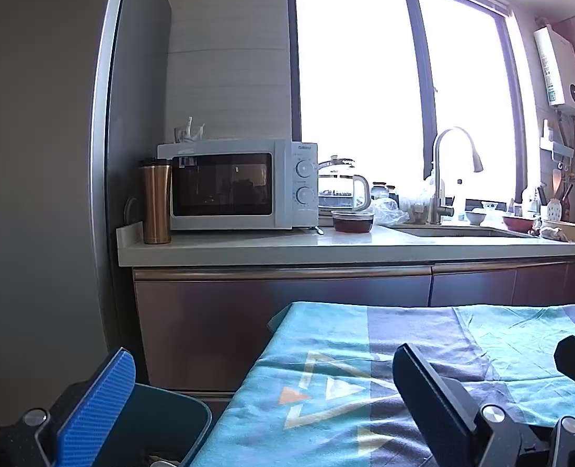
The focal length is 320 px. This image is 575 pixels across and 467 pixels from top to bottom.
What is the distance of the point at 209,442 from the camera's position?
0.725ft

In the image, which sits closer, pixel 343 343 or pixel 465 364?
pixel 465 364

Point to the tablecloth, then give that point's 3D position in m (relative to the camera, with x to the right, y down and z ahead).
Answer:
[313, 466], at (0.023, 0.176, 0.198)

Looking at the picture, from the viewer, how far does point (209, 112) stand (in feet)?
3.835

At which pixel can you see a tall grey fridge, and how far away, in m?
[25, 179], 0.509 m

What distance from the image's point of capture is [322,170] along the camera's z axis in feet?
3.770

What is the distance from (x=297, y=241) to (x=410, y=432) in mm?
558

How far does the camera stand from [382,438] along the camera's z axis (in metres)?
0.227

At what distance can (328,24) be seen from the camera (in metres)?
1.315

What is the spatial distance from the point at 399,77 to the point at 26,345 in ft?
5.829

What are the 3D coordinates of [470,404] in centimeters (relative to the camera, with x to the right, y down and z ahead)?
(5.2, 4.6, 7.0)

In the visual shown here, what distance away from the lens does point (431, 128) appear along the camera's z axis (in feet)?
4.680

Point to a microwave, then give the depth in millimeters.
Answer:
(238,185), 856 millimeters

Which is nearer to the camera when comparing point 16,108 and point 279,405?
point 279,405

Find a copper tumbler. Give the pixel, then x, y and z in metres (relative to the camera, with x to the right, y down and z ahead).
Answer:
(156, 200), at (-0.303, -0.079, 0.702)

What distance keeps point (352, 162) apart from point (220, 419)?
1034 millimetres

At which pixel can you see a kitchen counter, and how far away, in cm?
(365, 247), 72.4 cm

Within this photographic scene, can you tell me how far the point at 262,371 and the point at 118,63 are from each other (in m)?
0.732

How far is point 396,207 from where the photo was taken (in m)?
1.228

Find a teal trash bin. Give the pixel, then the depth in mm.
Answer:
[161, 441], 352 mm

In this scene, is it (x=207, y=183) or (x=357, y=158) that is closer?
(x=207, y=183)

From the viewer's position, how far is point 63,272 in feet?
1.788

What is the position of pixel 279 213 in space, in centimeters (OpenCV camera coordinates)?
(-2.0, -5.2, 85.2)
